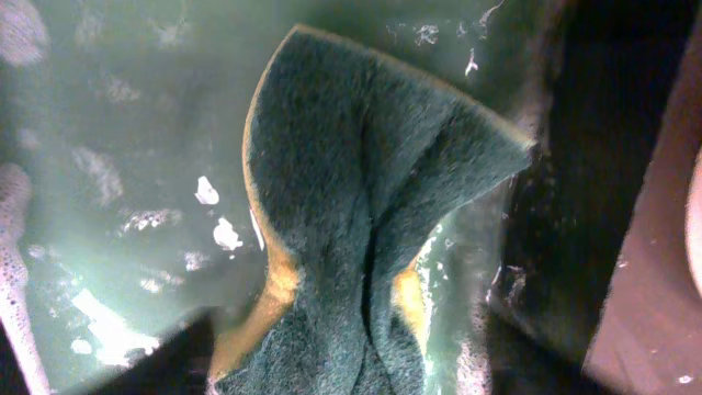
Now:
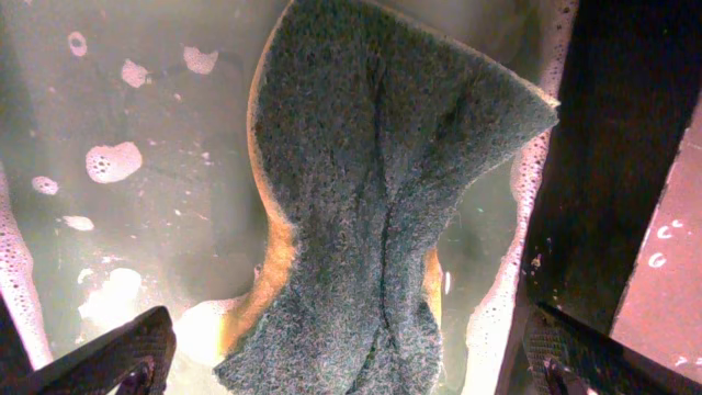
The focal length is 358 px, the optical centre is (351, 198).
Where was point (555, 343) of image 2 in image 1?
on the gripper
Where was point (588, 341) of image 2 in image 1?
on the gripper
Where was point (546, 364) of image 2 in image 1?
on the gripper
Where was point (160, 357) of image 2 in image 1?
on the gripper
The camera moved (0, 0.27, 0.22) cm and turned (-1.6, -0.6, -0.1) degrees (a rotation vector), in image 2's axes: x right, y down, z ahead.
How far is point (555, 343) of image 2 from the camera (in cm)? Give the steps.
In image 1: it moves with the camera, so can't triangulate
Estimated depth ~ 8.1 cm
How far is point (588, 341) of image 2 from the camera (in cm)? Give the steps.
In image 1: it moves with the camera, so can't triangulate
Estimated depth ~ 7.3 cm
